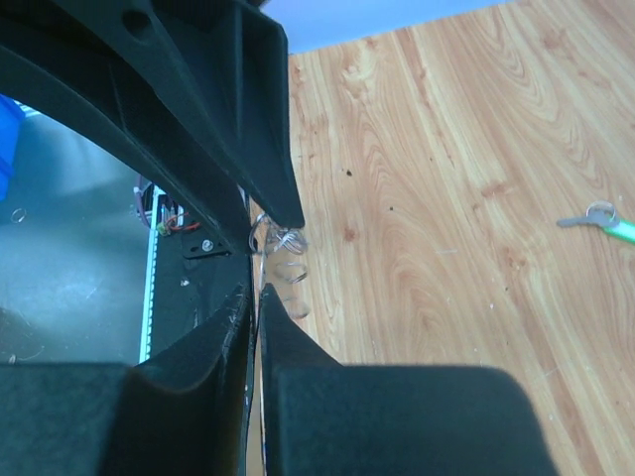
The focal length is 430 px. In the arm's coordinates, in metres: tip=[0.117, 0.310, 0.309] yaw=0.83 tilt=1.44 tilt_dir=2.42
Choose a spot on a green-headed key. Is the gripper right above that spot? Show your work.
Green-headed key: at (624, 231)
Spot straight below the gripper: (325, 426)
Offset right in the picture ≈ 0.306 m
Offset up in the picture ≈ 0.163 m
Picture right, in the arm's axes = (cos(yaw), sin(yaw)) = (cos(0.83), sin(0.83)) = (0.675, 0.738)
Picture up, in the arm's axes = (-sin(yaw), cos(yaw)) = (-0.738, 0.675)
Move = offset right × picture right + offset up × picture up = 0.306 × (0.675, 0.738) + 0.163 × (-0.738, 0.675) = (0.086, 0.336) m
Goal = tip + move = (0.117, 0.310) + (0.086, 0.336) = (0.203, 0.646) m
Length of the move = √(0.086² + 0.336²) = 0.347 m
Lined up (within 0.02 m)? 0.347 ≥ 0.02, so no
